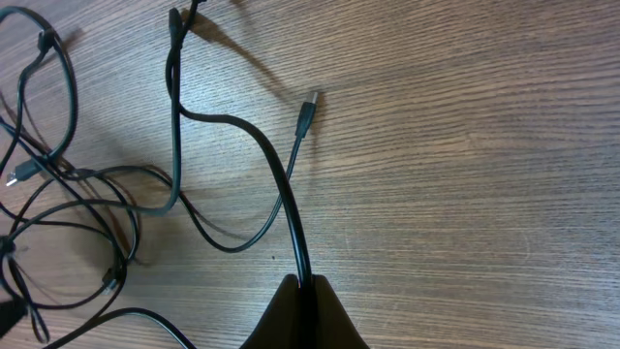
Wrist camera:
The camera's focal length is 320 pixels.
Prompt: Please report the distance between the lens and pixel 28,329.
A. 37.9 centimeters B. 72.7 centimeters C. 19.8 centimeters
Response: A

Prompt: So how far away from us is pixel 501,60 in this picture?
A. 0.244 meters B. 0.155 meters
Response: B

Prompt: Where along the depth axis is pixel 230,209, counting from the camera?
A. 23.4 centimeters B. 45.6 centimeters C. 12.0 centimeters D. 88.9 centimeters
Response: A

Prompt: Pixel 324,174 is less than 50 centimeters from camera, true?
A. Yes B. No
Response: A

